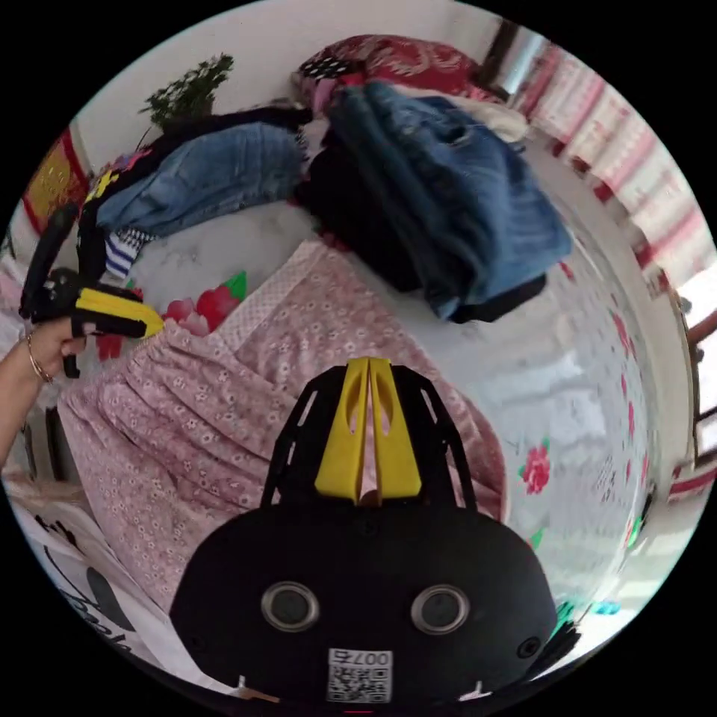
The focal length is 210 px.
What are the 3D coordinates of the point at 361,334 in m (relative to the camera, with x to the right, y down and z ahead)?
(0.001, -0.037, 0.238)

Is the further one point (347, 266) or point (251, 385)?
point (347, 266)

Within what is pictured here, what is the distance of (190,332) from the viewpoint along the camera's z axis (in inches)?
7.77

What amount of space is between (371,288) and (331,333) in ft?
0.265

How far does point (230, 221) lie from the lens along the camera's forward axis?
262 millimetres

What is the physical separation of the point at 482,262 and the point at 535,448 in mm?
279

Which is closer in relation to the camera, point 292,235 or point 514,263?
point 514,263

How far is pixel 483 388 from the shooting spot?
0.245m

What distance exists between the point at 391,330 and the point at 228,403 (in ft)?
0.652

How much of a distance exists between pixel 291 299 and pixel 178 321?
0.499ft

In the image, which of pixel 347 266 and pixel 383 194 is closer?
pixel 383 194

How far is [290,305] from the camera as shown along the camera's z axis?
0.235 metres

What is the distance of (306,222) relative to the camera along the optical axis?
0.277m

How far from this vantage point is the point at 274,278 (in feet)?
0.791

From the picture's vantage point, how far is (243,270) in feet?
0.783

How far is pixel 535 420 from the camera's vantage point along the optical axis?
246 millimetres

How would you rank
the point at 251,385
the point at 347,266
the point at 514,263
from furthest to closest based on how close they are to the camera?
the point at 347,266
the point at 251,385
the point at 514,263

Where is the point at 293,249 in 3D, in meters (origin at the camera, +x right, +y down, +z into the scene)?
(-0.095, -0.164, 0.259)

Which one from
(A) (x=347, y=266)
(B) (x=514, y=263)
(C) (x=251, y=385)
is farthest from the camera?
(A) (x=347, y=266)

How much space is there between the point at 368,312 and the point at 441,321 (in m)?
0.097

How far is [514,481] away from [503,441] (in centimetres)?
6.5

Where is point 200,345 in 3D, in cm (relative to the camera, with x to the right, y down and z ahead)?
(-17.3, -2.2, 18.7)

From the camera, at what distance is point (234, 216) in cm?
26.6
